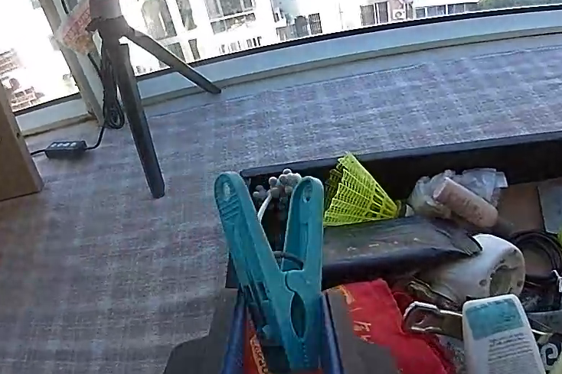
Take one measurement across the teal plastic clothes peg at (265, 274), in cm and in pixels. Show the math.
True size ≈ 2.3 cm
Edge pixels: (234, 274), (321, 274)
Size in the image = 321 − 234 = 87 px
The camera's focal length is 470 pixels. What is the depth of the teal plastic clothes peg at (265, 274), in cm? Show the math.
Distance from the camera = focal length × true size ÷ size in the image = 470 × 2.3 ÷ 87 = 12.4 cm
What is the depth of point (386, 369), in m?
0.089
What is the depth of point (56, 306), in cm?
37.8
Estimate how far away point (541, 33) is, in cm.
56.5
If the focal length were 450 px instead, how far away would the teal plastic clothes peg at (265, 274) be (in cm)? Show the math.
Distance from the camera = focal length × true size ÷ size in the image = 450 × 2.3 ÷ 87 = 11.9 cm
